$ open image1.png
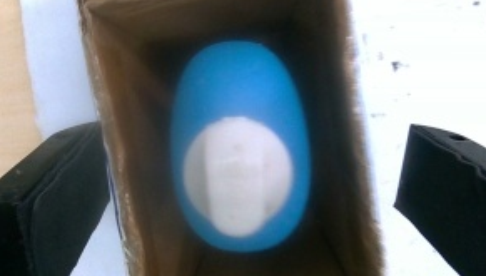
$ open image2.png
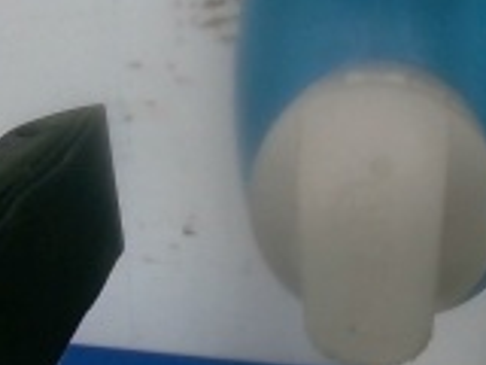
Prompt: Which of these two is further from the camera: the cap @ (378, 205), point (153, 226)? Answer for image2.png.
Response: Point (153, 226)

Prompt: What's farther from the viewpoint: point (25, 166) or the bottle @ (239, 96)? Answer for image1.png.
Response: The bottle @ (239, 96)

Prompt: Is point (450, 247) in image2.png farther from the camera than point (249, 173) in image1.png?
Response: No

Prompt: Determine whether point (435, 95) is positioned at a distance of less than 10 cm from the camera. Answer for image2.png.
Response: Yes

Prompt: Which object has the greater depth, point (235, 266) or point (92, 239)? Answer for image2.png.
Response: Point (235, 266)

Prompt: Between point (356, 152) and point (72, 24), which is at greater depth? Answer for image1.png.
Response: Point (72, 24)

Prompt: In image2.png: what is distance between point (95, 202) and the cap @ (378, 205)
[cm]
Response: 4.0 cm

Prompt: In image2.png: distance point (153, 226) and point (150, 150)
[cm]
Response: 4.7 cm

